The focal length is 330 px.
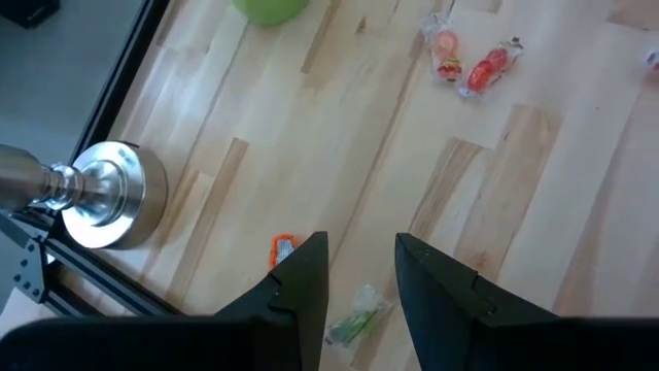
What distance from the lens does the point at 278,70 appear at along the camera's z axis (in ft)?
1.246

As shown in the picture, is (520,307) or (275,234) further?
(275,234)

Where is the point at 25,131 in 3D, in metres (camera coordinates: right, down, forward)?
(-1.639, -0.306, 1.760)

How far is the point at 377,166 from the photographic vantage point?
1.083ft

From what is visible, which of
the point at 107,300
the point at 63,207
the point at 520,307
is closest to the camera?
the point at 520,307

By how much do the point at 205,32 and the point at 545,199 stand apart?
42.3 cm

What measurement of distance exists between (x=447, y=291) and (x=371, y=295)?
257mm

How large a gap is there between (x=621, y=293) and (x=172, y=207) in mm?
441

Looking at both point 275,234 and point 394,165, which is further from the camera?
point 275,234

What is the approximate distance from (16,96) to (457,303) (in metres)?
2.547

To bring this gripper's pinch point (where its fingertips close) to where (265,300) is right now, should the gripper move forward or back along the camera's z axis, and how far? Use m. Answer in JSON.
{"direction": "back", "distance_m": 0.046}

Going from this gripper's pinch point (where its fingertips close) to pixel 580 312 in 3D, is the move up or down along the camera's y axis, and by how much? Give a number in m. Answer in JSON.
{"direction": "down", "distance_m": 0.080}

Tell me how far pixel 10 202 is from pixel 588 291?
49.1 cm

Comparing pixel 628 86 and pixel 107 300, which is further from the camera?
pixel 107 300

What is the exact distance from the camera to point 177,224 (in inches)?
15.22

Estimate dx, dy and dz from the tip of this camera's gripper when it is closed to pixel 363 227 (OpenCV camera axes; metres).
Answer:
(0.021, 0.018, 0.215)

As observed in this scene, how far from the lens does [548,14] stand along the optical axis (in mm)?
306

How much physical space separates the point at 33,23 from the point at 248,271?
7.866 ft

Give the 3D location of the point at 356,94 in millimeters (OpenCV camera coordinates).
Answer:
(25, -98, 348)

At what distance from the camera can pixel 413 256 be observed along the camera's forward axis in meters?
0.087

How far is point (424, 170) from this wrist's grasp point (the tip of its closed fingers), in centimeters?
22.4

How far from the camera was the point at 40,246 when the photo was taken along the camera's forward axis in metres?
0.409

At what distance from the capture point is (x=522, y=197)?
289 mm

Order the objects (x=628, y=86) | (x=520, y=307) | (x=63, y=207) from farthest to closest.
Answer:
(x=63, y=207) → (x=628, y=86) → (x=520, y=307)

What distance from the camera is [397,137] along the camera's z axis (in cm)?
32.9

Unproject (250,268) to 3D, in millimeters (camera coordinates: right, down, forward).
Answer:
(-86, 84, 352)

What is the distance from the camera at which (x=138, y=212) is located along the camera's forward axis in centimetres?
36.8
